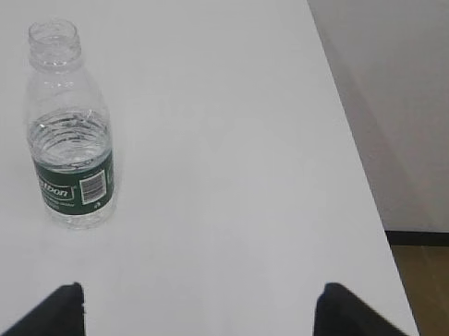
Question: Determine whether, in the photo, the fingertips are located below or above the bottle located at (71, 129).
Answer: below

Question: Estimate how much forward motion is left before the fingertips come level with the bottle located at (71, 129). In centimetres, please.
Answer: 20.5 centimetres

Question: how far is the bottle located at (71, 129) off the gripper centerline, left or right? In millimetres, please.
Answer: 82 millimetres to the left

